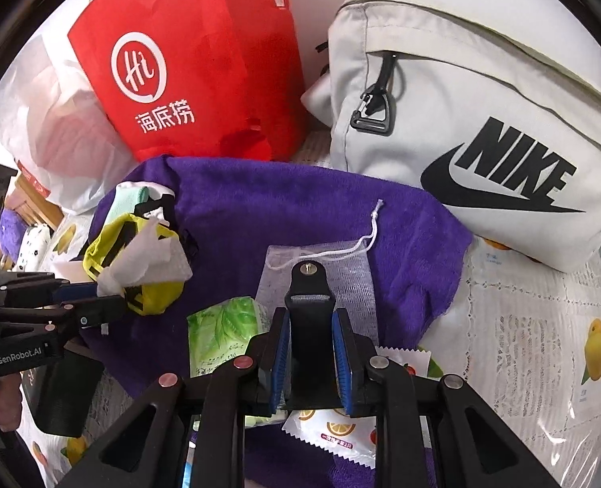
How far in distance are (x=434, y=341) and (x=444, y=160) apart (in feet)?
0.39

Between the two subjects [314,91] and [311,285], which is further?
[314,91]

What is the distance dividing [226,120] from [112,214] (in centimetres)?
16.7

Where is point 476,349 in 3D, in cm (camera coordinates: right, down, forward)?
(11.9, 7.1, 12.4)

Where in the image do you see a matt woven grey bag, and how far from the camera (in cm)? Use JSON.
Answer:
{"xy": [485, 100], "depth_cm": 10.1}

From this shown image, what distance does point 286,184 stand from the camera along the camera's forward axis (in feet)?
0.67

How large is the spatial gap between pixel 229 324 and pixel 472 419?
0.13 metres

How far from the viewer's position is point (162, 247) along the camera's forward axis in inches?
5.74

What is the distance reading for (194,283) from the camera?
0.19 m

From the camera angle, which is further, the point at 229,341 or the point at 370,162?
the point at 370,162

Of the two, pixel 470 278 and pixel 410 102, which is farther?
pixel 470 278

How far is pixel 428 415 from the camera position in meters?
0.06

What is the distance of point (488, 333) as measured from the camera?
12.8cm

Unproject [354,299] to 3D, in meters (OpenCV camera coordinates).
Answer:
(0.034, 0.035, 0.151)

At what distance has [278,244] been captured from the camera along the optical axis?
19.3cm

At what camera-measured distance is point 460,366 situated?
0.12 meters

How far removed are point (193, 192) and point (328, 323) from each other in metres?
0.21

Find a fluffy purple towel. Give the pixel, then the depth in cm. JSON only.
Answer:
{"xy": [265, 204], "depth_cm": 21.7}

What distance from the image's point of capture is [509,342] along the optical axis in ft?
0.39
